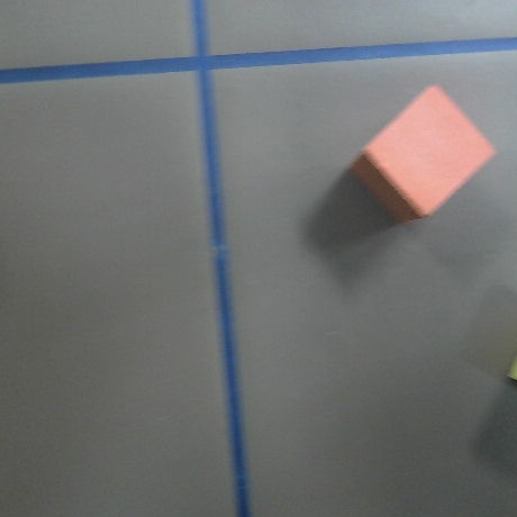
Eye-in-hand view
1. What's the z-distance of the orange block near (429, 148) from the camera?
Roughly 33.3cm
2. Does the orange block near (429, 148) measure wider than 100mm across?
No
